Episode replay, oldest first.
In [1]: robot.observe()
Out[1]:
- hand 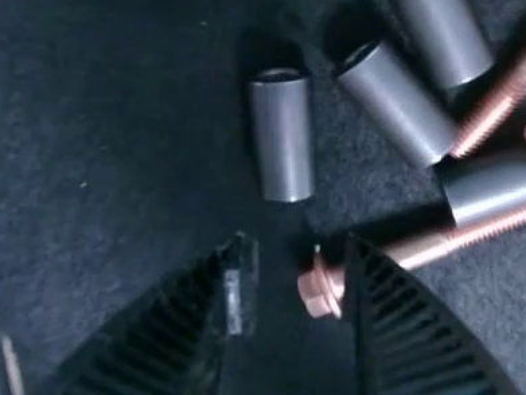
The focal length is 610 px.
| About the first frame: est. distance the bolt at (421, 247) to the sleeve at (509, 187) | 3.3 centimetres |
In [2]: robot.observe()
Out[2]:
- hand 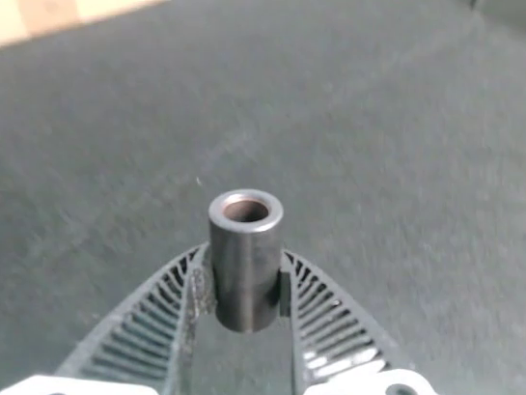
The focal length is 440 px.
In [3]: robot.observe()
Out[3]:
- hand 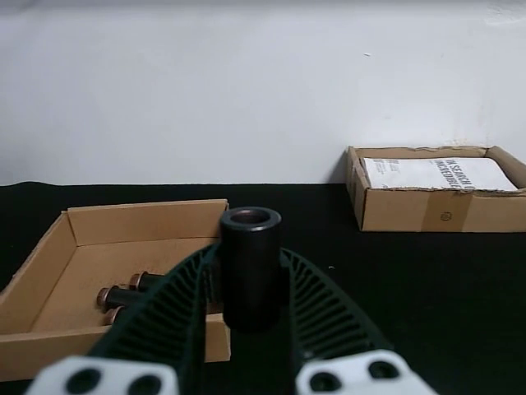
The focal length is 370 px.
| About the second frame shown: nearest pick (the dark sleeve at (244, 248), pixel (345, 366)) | Pixel (345, 366) |
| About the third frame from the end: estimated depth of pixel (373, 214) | 19.5 centimetres |
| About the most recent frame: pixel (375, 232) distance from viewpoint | 39.0 centimetres |
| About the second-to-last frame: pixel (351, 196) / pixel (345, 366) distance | 18.8 centimetres |
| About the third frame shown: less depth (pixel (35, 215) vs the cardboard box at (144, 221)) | The cardboard box at (144, 221) |
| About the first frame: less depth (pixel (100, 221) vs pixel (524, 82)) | Pixel (524, 82) |
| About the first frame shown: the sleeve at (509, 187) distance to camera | 17.7 centimetres |
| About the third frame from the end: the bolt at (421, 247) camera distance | 19.2 centimetres |
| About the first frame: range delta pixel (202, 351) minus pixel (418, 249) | -8.9 centimetres |
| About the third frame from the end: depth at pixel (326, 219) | 19.7 centimetres |
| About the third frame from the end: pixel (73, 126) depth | 19.1 centimetres |
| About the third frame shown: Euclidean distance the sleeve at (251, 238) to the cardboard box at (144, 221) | 27.7 centimetres |
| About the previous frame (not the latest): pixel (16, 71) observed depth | 31.5 centimetres |
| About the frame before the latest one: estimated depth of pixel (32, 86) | 30.8 centimetres |
